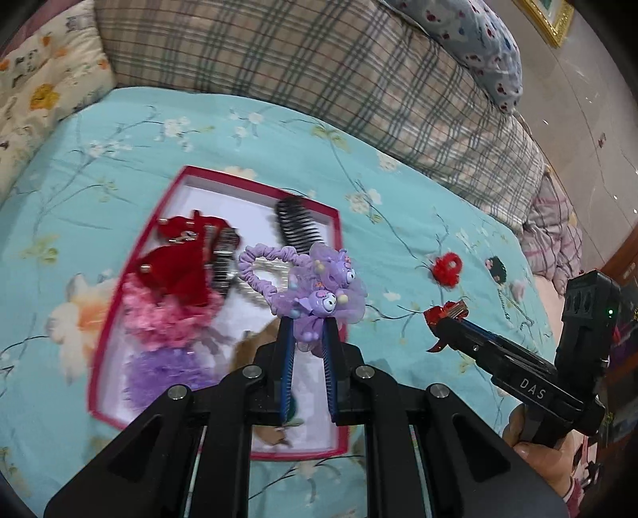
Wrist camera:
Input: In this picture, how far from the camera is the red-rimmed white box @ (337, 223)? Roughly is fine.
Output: Roughly 31 centimetres from the viewpoint.
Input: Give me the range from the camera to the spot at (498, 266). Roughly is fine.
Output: It's 42 centimetres away.
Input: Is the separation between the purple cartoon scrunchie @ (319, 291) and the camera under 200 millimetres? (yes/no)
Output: yes
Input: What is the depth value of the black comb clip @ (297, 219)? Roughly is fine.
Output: I'd say 30 centimetres.
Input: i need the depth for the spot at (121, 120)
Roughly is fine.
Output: Roughly 26 centimetres.
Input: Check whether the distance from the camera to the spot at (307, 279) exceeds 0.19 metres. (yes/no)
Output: no
